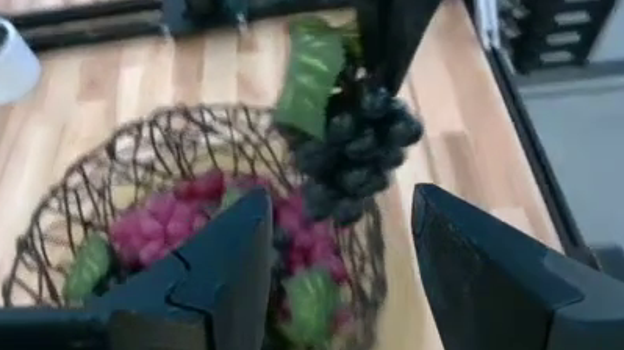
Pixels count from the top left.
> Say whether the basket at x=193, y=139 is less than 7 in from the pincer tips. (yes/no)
no
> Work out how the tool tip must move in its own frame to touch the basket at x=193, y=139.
left 4.5 in / down 5.5 in / forward 15.2 in
